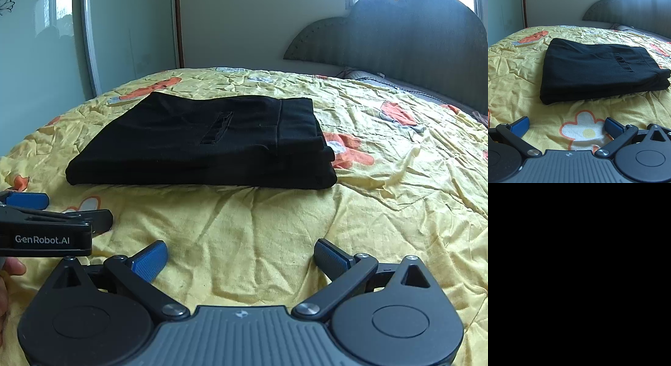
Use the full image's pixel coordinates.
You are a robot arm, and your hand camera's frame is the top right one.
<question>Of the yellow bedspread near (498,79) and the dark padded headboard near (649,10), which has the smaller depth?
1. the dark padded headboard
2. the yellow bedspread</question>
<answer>2. the yellow bedspread</answer>
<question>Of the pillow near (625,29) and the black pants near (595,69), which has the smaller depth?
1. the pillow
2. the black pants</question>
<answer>2. the black pants</answer>
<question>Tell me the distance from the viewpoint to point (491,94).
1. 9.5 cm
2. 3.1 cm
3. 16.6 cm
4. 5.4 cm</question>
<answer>3. 16.6 cm</answer>
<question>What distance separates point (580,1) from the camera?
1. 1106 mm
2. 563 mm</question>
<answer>1. 1106 mm</answer>
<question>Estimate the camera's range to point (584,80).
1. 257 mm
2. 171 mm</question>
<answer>2. 171 mm</answer>
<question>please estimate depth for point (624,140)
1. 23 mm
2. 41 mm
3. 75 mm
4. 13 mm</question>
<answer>3. 75 mm</answer>
